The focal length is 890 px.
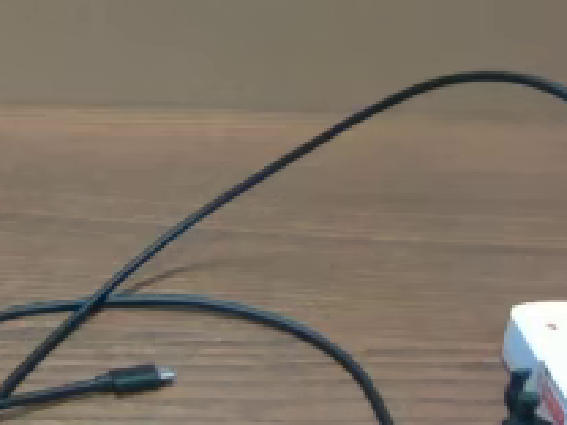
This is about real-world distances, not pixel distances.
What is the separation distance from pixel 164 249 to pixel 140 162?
99mm

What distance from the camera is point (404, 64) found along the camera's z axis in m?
0.632

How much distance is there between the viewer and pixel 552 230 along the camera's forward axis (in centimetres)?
52.2

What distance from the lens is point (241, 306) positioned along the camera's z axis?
0.431 meters

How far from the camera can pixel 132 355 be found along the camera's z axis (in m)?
0.393

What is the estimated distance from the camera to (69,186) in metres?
0.516

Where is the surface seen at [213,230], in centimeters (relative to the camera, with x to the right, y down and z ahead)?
(-3.9, 1.0, 49.1)

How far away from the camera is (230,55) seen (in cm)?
61.5

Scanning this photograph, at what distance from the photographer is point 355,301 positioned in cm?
44.7

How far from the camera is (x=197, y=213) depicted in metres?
0.465

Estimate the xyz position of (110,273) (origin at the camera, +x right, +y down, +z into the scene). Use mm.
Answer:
(-87, 31, 445)

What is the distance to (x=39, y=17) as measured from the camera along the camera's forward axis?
587mm

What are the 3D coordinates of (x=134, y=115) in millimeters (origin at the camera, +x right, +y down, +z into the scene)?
(-104, -67, 612)

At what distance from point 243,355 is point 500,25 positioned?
331 mm

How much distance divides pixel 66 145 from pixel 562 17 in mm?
334
